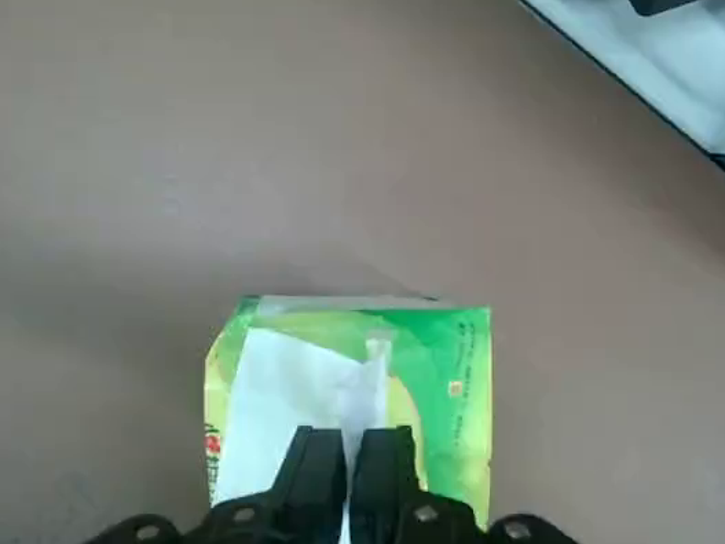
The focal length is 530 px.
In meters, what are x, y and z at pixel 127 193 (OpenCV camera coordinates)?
(-0.102, -0.034, 0.237)

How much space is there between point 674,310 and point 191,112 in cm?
26.9

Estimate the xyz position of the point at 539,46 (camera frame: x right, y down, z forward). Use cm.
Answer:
(9.2, -11.7, 27.5)

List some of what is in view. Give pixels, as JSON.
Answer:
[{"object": "white tissue", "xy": [289, 391]}]

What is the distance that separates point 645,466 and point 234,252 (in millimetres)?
245

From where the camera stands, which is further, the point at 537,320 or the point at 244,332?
the point at 537,320

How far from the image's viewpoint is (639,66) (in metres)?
0.292

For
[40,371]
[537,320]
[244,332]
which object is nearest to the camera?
[244,332]

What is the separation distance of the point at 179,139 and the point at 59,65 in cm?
5.6

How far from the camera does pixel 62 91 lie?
0.767 ft

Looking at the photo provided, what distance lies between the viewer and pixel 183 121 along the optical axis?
24.2 centimetres

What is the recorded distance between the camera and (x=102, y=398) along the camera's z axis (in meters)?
0.233

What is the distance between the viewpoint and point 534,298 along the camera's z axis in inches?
10.64

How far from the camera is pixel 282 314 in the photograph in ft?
0.648

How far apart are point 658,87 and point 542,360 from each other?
16.9 centimetres

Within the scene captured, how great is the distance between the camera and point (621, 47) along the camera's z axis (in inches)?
11.41

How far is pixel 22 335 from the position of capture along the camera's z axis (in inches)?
8.98

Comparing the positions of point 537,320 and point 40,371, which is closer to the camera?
point 40,371
